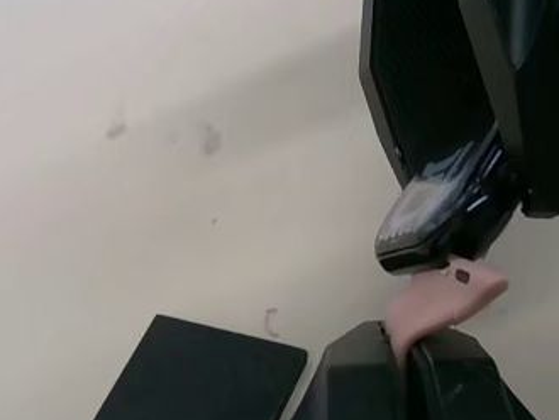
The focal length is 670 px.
**Question:** Work out how far the point at <420, 361> is from the camera's viewpoint. [m]
**Answer:** 0.076 m

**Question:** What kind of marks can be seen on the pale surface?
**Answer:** It has a few faint greyish smudges and a small reddish curved mark.

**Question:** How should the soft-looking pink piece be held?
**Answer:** Grip it gently but securely, and avoid tugging hard in case it stretches or is attached to the dark item above it.

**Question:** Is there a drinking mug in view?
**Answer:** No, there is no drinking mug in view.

**Question:** Could you estimate how much farther the point at <204, 195> is from the camera than the point at <456, 303>, in m?
**Answer:** 0.166 m

